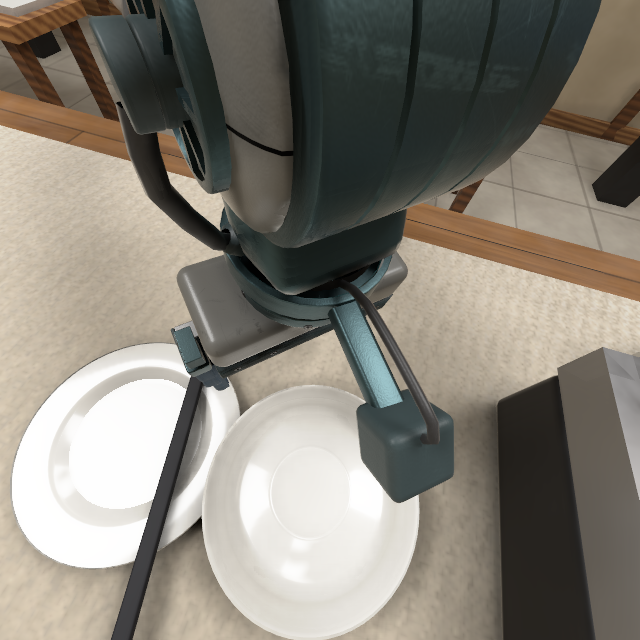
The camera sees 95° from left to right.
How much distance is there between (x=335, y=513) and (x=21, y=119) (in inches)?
30.27

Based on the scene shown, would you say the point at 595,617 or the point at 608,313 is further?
the point at 608,313

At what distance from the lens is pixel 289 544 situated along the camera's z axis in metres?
0.23

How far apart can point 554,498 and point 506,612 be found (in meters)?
0.10

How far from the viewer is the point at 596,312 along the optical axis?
1.283 feet

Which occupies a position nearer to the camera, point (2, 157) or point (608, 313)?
point (608, 313)

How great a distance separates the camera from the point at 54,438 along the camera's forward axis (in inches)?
9.84

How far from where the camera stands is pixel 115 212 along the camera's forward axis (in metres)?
0.40

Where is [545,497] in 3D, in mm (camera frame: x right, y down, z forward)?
(163, 128, 212)

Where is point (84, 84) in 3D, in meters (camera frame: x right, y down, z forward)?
(-1.641, -1.641, 2.047)

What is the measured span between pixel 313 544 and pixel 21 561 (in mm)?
217

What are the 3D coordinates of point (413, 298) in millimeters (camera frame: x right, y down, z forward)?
(119, -27, 375)

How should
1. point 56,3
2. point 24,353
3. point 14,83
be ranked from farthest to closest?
point 14,83 → point 56,3 → point 24,353

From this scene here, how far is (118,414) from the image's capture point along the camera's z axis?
270 millimetres

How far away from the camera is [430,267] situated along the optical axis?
15.93 inches

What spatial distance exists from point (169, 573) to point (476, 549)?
0.25 m

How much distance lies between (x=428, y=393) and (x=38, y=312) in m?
0.43

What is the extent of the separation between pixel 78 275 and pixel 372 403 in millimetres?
399

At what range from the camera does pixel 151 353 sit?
295 mm

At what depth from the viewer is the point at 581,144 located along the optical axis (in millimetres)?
2272

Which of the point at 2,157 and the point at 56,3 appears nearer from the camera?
the point at 2,157

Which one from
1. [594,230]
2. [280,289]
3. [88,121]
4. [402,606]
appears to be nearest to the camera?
[280,289]

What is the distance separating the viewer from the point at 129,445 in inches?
10.16
